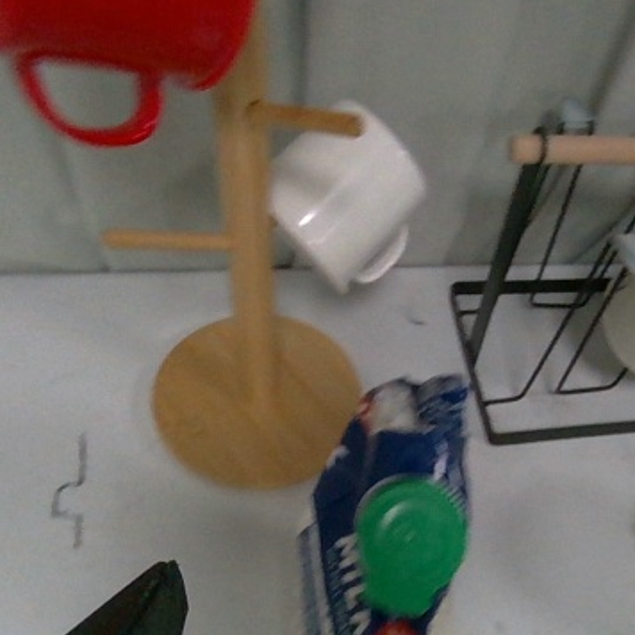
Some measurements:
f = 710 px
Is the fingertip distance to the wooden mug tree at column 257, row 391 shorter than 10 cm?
nope

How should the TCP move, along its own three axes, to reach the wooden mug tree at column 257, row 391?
8.9 cm left, then 12.2 cm down, then 28.6 cm forward

